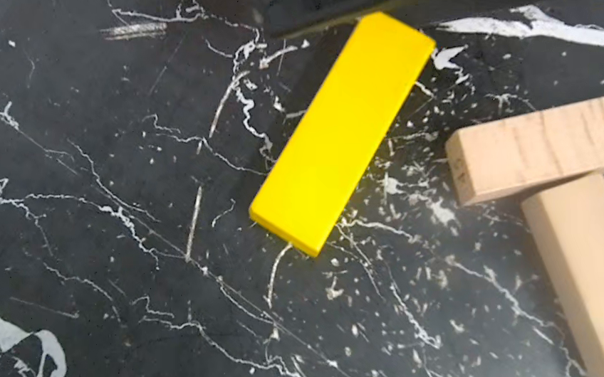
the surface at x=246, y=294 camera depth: 0.180 meters
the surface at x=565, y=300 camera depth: 0.182 meters
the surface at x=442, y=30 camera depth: 0.215 meters
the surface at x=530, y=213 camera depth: 0.191 meters
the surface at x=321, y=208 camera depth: 0.175 meters
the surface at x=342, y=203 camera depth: 0.177 meters
